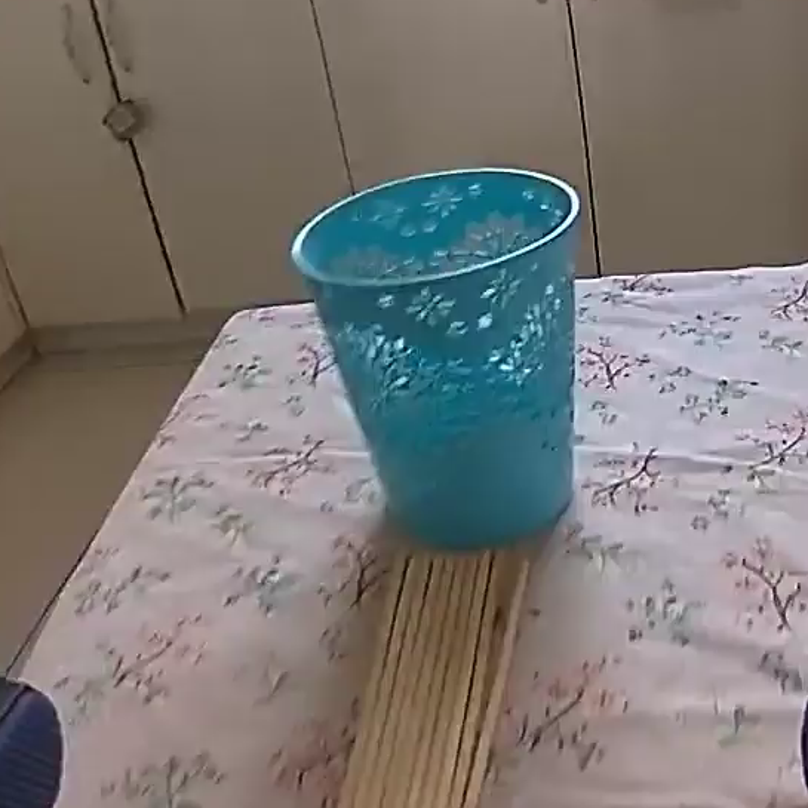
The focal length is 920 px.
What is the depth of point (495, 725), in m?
0.364
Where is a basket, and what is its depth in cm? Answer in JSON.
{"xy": [461, 331], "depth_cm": 37.9}
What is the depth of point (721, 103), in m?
1.186
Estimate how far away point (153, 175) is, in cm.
143.1
